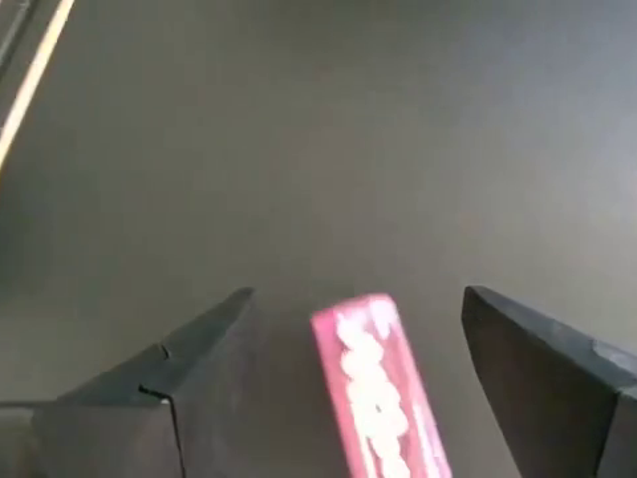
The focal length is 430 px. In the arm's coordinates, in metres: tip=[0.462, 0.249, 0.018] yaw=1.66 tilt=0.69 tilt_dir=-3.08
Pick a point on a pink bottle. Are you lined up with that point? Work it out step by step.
Pink bottle: at (376, 389)
Spot straight below the gripper: (369, 313)
Gap right in the picture ≈ 0.001 m
Gap up in the picture ≈ -0.019 m
Picture right, in the arm's axes = (cos(yaw), sin(yaw)) = (cos(1.66), sin(1.66)) = (-0.089, 0.996)
Picture up, in the arm's axes = (-sin(yaw), cos(yaw)) = (-0.996, -0.089)
Move = gap right · picture right + gap up · picture up = 0.001 · (-0.089, 0.996) + (-0.019) · (-0.996, -0.089) = (0.019, 0.003) m
Goal = tip + move = (0.462, 0.249) + (0.019, 0.003) = (0.481, 0.252) m
Distance to move = √(0.019² + 0.003²) = 0.019 m
Lined up (within 0.02 m)? 0.019 < 0.02, so yes
